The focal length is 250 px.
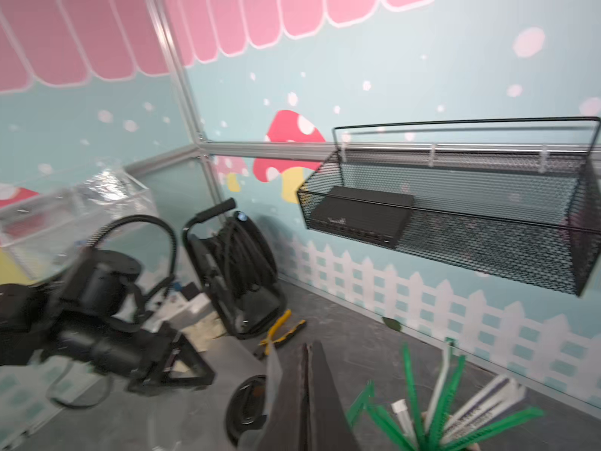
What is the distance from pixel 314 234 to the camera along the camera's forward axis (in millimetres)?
731

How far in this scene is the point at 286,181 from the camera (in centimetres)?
70.6

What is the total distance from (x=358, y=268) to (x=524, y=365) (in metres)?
0.385

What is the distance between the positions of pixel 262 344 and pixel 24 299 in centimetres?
46.7

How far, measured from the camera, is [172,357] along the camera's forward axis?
353 millimetres

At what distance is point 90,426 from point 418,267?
793 mm

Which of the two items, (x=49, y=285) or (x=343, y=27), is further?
(x=343, y=27)

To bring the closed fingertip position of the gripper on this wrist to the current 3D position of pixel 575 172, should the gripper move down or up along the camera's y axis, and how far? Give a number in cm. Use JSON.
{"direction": "up", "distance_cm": 11.3}

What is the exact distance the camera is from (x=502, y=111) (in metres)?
0.359

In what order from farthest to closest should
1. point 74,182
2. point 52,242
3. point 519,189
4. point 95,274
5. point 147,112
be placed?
point 147,112, point 74,182, point 52,242, point 519,189, point 95,274

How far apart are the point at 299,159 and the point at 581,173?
1.643 feet

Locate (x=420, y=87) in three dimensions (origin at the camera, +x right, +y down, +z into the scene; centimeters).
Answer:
(20.2, -21.6, 41.0)

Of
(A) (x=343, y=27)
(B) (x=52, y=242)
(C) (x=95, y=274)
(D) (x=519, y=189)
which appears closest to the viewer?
(C) (x=95, y=274)

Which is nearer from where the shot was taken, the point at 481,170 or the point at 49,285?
the point at 49,285

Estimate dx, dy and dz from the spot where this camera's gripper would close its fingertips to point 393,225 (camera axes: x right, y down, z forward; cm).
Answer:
(13.6, -4.9, 28.0)

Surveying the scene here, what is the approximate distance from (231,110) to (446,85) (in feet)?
1.774

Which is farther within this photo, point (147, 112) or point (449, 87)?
point (147, 112)

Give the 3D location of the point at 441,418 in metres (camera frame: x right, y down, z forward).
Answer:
(0.208, 0.264, 0.370)

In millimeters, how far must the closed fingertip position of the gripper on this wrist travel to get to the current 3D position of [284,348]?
604

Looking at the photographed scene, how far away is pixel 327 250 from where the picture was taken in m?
0.727

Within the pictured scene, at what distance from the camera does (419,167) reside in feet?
1.471

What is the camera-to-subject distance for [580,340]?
1.436 ft

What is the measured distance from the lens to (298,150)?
60.0 centimetres

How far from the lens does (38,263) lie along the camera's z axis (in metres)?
0.503

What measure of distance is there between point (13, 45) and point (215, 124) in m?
0.412

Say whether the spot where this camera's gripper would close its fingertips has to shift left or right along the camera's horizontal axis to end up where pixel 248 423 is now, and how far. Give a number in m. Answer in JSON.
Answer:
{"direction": "left", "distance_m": 0.074}

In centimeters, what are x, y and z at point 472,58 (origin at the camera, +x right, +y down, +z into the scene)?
(25.2, -22.8, 35.4)
